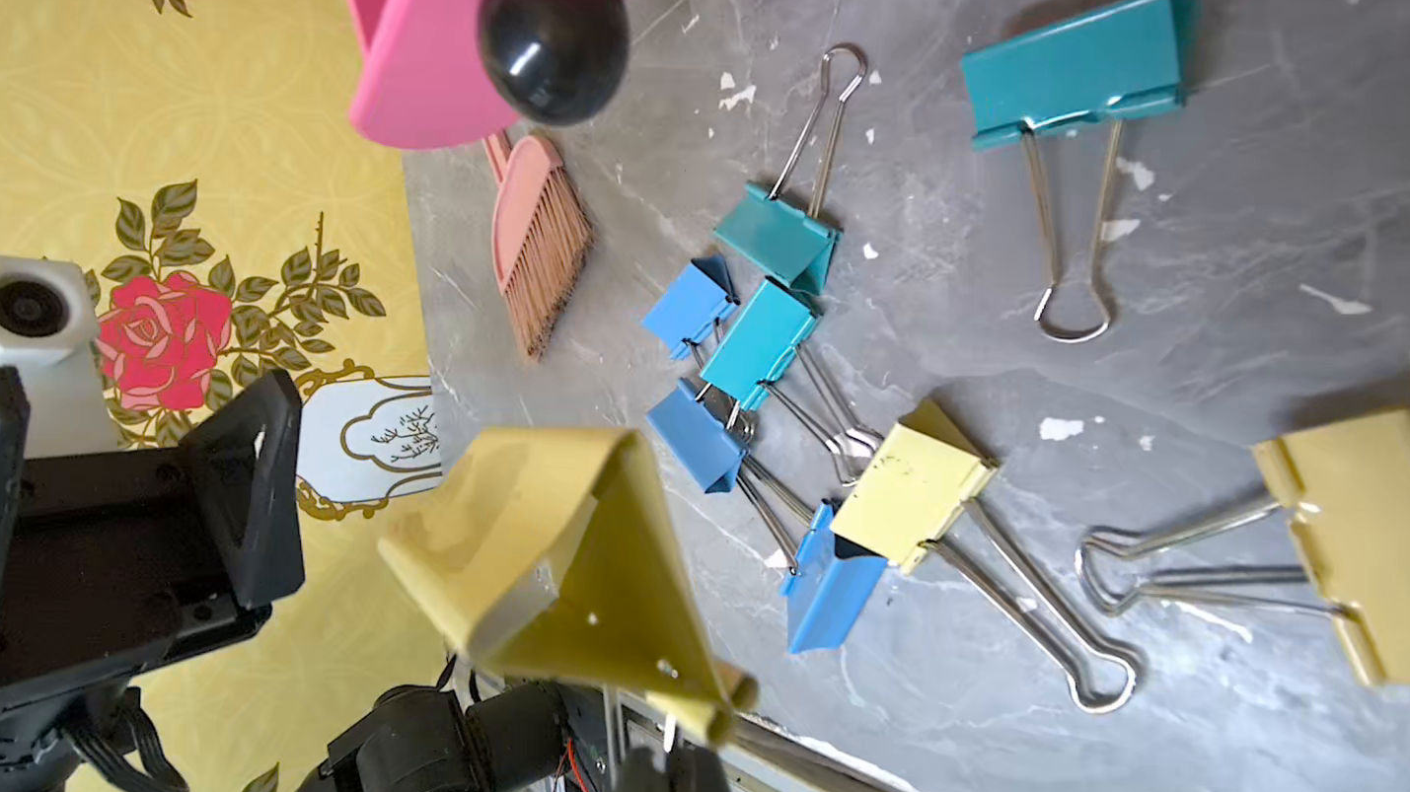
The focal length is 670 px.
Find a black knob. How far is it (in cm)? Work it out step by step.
Location: (556, 33)
Endpoints: (479, 33), (629, 33)
Size in the image = 629 - 479 = 150 px
Actual size ≈ 2.9 cm
Depth = focal length * actual size / size in the image = 670 * 2.9 / 150 = 13.0 cm
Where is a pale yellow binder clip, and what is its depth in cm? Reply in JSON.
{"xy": [1391, 566], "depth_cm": 13.7}
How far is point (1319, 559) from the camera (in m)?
0.15
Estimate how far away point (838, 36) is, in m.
0.25
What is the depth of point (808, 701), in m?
0.30
